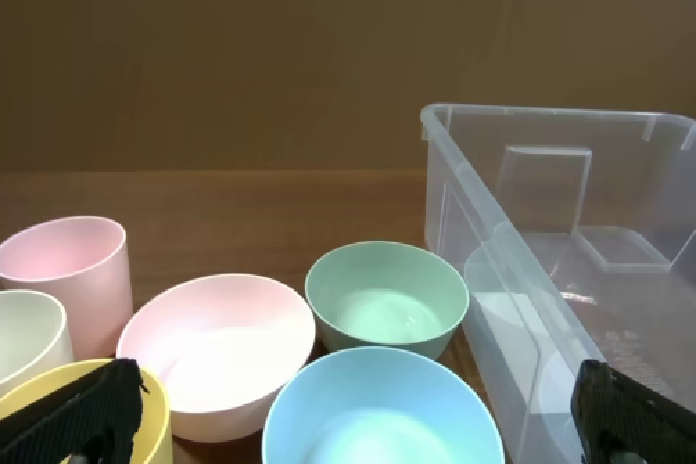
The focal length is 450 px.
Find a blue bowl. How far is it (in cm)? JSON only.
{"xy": [376, 410], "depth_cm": 27.8}
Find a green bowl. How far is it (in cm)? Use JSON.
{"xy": [388, 298], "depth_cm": 38.2}
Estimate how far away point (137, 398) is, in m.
0.095
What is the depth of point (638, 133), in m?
0.461
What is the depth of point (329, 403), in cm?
26.8
